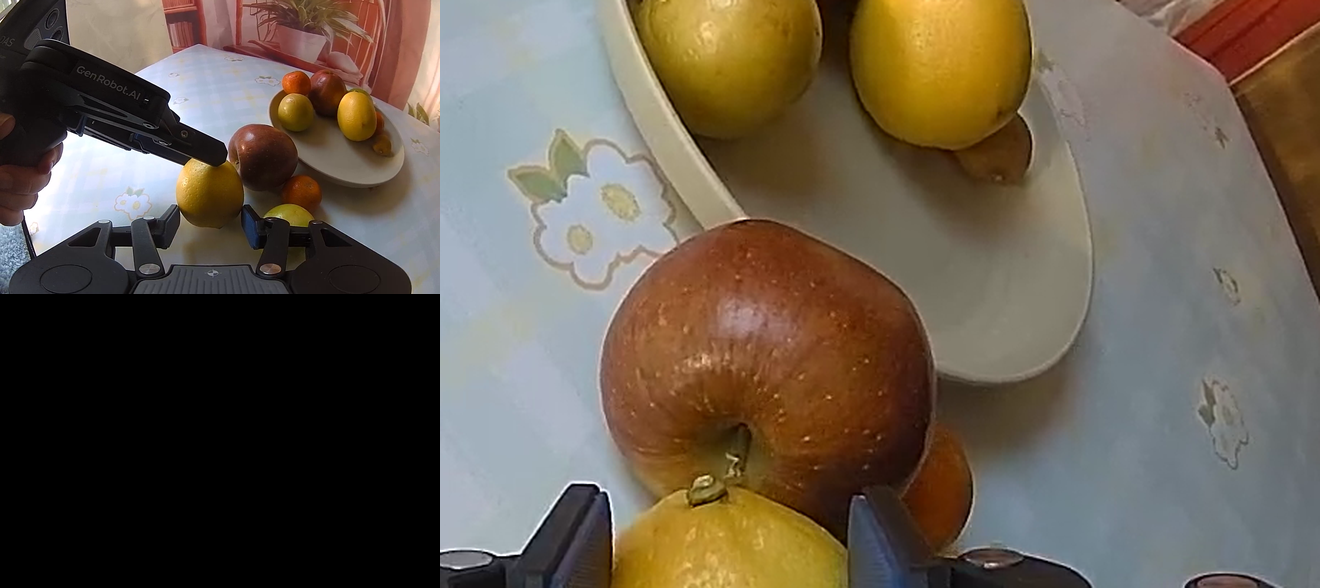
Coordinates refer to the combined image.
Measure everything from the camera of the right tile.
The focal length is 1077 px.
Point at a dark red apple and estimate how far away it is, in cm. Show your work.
Location: (765, 365)
Edges: (606, 331), (936, 409)
Apparent span = √((936 − 606)² + (409 − 331)²) = 339 px
True span ≈ 5.9 cm
Distance = focal length × true span / apparent span = 1077 × 5.9 / 339 = 18.7 cm
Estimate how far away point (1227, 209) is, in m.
0.512
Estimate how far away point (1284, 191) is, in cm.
78.5
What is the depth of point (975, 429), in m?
0.280
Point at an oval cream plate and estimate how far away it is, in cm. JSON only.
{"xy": [1015, 277], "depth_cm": 30.7}
